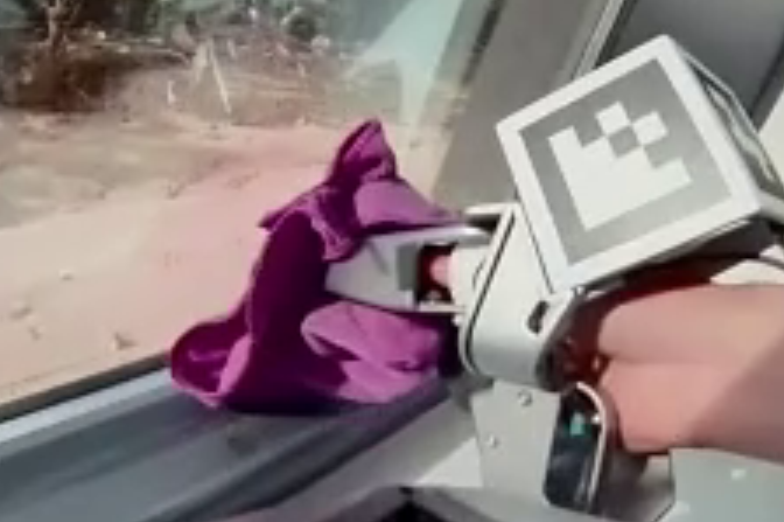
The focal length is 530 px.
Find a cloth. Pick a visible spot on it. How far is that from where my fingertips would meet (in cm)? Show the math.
Where the fingertips would meet: at (431, 468), depth ~ 11.0 cm
Cloth: at (309, 320), depth ~ 25.4 cm
Forward = object depth - fingertip depth = 25.4 - 11.0 = 14.4 cm
Right of the fingertips ~ -5.0 cm
Down from the fingertips ~ -0.7 cm
Total distance = sqrt(forward**2 + right**2 + down**2) = sqrt(14.4**2 + (-5.0)**2 + (-0.7)**2) = 15.3 cm
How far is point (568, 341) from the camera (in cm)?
17.8
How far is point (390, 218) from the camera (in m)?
0.241
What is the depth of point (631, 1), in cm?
36.3
